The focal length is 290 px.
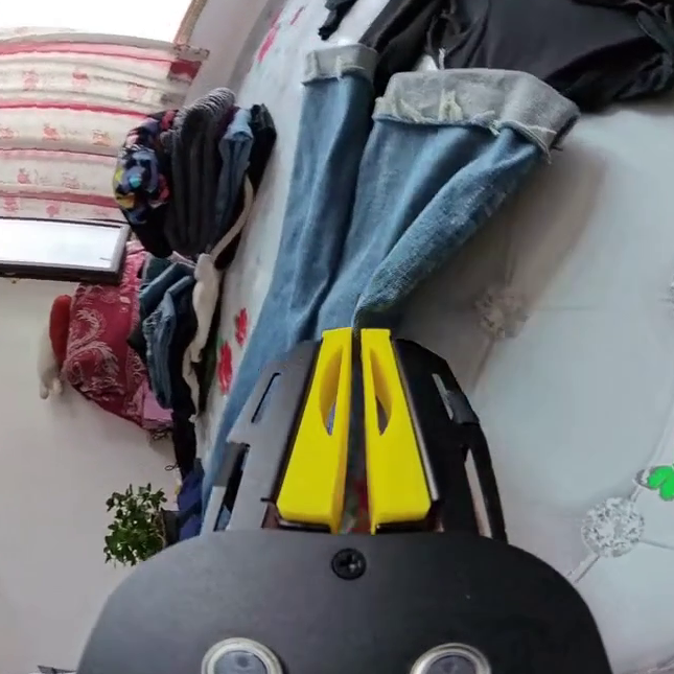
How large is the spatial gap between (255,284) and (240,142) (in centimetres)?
34.4

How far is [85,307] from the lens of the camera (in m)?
1.477

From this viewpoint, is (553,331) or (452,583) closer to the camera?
(452,583)

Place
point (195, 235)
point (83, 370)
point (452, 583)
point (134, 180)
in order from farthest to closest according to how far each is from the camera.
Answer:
point (83, 370)
point (195, 235)
point (134, 180)
point (452, 583)

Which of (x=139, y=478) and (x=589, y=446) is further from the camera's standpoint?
(x=139, y=478)

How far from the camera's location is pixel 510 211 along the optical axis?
0.616 feet

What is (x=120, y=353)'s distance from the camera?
145.5cm

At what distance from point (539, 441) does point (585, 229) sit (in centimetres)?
14.4

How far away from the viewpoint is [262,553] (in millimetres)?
46

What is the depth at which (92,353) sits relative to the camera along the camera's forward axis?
137.9 centimetres

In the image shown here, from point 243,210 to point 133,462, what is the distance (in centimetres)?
186.4

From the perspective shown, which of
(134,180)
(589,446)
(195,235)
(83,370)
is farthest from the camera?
(83,370)

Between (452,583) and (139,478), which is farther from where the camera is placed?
(139,478)

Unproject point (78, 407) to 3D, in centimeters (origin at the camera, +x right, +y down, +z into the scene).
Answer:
(-181.0, 49.1, 154.4)

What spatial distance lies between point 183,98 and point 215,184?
1.381m

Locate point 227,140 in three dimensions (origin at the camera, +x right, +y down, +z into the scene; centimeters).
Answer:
(-25.6, -45.7, 56.6)

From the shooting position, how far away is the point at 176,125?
1.869 ft

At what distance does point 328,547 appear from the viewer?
4.7 cm

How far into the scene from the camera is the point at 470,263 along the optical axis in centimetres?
21.6

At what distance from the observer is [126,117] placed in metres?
1.230

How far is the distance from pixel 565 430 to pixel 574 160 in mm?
186

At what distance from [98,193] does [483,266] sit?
2.391 meters

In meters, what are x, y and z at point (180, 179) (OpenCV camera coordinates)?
(-0.408, -0.410, 0.635)
